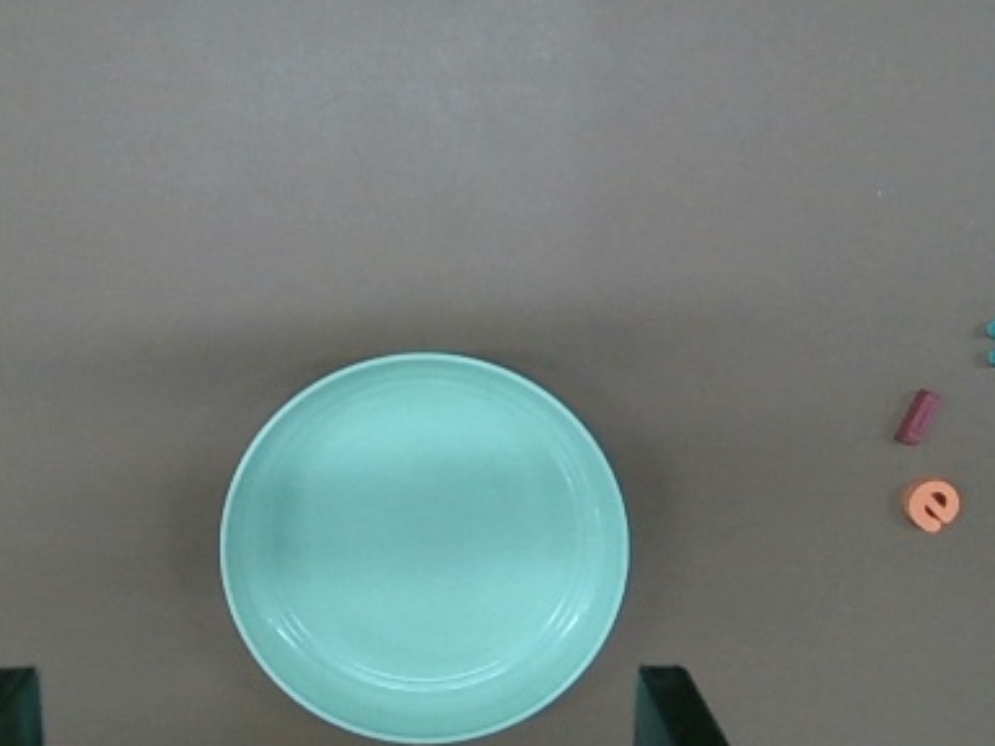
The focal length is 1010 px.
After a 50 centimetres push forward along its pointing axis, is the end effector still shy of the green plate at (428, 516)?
no
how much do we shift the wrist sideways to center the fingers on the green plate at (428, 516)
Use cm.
right 2.2
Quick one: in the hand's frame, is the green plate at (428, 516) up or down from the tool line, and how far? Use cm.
down 7.1
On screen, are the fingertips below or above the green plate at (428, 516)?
below
